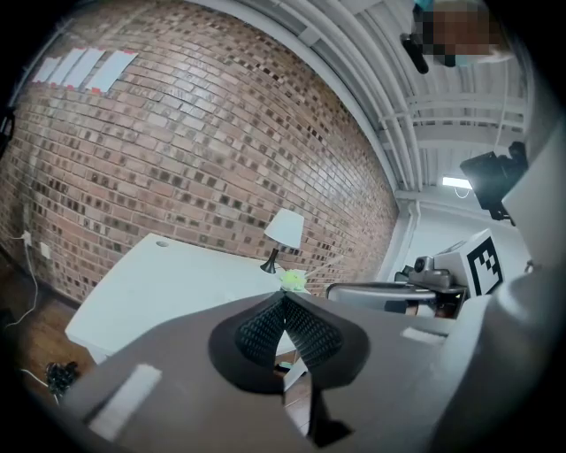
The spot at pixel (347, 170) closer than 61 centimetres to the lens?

No.

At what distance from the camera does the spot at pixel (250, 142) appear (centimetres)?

67.2 centimetres.

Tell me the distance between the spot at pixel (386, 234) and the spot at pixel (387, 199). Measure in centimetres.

77.8 centimetres.

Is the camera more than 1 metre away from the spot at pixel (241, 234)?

No.

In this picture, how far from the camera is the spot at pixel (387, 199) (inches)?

77.4 inches.

